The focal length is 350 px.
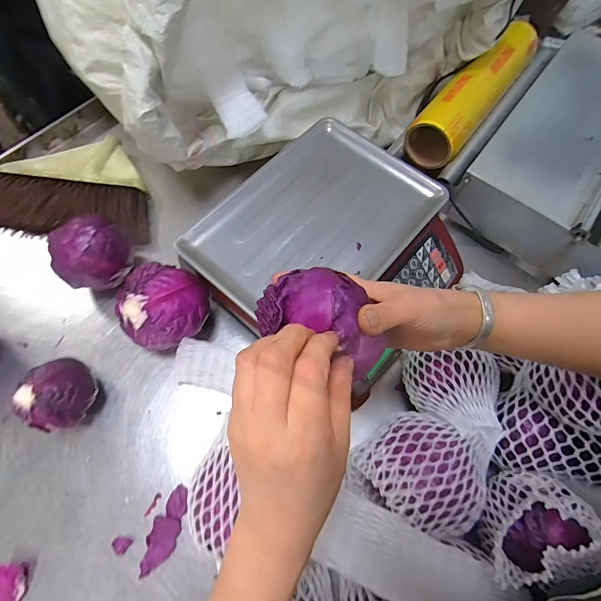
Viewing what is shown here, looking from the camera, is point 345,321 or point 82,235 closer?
point 345,321

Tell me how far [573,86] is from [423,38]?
0.872ft

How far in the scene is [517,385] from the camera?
459 mm

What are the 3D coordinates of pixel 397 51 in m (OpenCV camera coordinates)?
(0.167, -0.432, 0.611)

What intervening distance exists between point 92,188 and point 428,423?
0.648m

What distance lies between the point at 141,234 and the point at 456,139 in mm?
550

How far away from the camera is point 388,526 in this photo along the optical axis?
0.362 metres

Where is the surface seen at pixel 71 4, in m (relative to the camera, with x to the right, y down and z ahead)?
(-0.305, -0.393, 0.468)

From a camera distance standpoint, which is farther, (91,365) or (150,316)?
(91,365)

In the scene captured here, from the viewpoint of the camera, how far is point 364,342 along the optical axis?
0.248 m

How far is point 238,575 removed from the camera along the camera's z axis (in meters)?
0.224

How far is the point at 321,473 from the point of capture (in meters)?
0.198

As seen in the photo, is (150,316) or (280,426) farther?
(150,316)

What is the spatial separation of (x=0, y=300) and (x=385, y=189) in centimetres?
62.2

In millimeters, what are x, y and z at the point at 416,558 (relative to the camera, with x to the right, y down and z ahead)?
(115, 257, 352)

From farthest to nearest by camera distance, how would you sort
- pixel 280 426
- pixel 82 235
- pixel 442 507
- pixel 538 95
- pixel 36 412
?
pixel 538 95 → pixel 82 235 → pixel 36 412 → pixel 442 507 → pixel 280 426

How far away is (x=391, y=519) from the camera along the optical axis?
0.366 meters

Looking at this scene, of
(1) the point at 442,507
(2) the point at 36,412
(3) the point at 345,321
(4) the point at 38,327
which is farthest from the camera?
(4) the point at 38,327

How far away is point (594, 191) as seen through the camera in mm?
520

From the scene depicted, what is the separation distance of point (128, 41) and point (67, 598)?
2.187ft

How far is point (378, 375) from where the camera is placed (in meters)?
0.504

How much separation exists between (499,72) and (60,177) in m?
0.786

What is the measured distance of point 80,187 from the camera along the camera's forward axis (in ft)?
2.011
